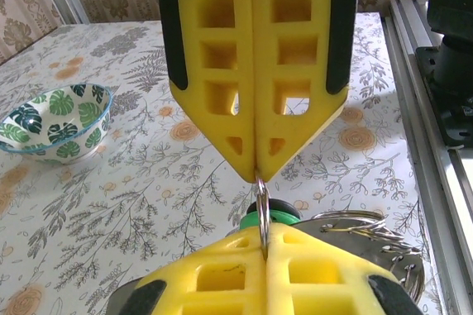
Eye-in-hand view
> How wide must the gripper open to fit around the leaf-patterned bowl seen at 62,125?
Somewhere near 11.9 centimetres.
> Give the depth of the leaf-patterned bowl seen at 62,125 relative to the camera.
I'd say 40.7 centimetres.
